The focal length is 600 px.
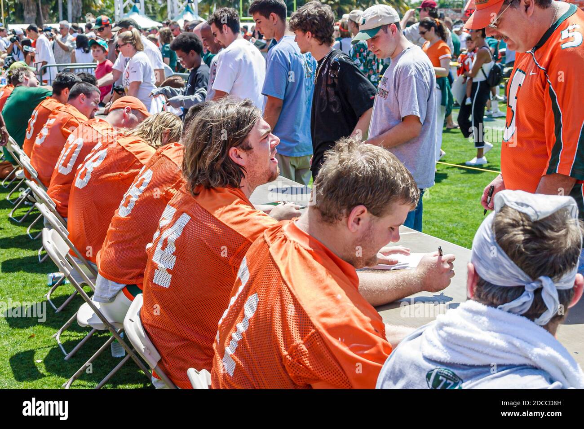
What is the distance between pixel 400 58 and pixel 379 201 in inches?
96.1

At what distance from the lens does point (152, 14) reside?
53000mm

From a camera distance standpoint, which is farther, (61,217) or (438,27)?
(438,27)

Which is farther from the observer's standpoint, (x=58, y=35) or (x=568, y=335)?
(x=58, y=35)

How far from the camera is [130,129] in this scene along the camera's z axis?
15.1 feet

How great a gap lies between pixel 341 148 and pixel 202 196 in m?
0.66

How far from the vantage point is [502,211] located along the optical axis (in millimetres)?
1327

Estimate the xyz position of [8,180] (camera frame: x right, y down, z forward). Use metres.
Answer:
(-4.24, -0.51, 8.93)

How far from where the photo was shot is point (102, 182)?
12.3 ft

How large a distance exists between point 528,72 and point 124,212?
2008mm

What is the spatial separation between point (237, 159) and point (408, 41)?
85.7 inches

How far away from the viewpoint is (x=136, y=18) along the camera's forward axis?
26.9 metres

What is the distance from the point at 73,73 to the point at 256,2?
111 inches

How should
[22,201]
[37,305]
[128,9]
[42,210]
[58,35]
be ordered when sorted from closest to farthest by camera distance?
[42,210]
[37,305]
[22,201]
[58,35]
[128,9]

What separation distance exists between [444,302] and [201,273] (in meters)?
0.93

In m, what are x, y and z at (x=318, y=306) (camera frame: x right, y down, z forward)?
(0.07, 0.24, 1.52)

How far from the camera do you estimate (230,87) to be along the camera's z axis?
5.76 m

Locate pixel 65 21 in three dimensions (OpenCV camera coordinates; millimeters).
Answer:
(-7490, -6376, 19703)

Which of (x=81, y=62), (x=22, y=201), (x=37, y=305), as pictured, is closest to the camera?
(x=37, y=305)

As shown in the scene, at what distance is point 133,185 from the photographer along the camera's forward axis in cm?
306

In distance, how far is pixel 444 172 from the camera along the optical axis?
29.3 feet

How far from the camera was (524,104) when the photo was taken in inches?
98.3

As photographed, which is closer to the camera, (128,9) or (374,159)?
(374,159)
